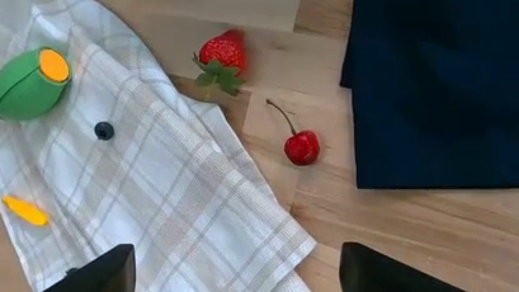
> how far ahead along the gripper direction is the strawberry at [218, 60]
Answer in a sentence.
It's 18.9 cm.
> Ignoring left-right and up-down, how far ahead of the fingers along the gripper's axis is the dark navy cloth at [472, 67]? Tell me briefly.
Roughly 13.6 cm ahead of the tips.
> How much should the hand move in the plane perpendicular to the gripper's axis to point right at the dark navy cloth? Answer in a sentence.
Jog 13.5 cm to the right and 3.9 cm up.
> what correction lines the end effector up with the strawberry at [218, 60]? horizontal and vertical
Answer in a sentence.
Translate 0.1 cm to the left and 4.0 cm up.
